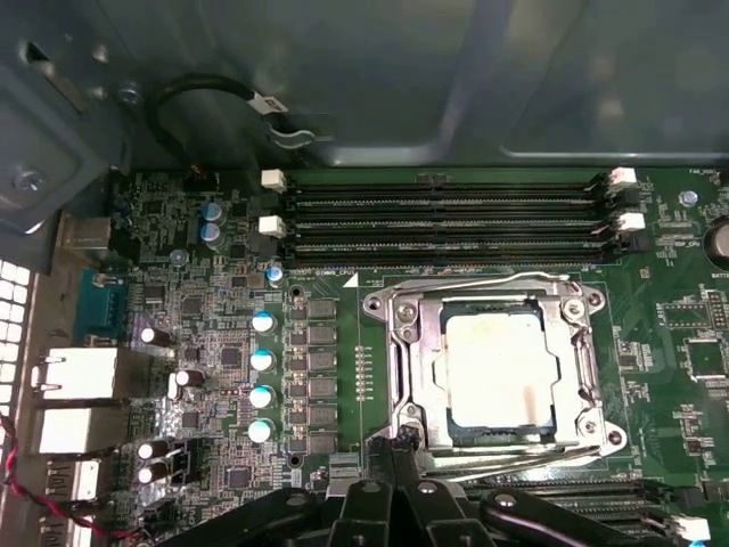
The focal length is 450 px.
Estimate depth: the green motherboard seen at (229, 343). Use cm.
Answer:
18.3
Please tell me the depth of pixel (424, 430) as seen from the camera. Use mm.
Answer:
174
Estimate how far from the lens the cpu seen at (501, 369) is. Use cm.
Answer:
17.6
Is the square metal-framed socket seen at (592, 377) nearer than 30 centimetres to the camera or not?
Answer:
Yes
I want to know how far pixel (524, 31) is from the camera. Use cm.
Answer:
13.3
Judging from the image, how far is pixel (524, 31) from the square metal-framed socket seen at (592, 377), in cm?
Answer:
13.0
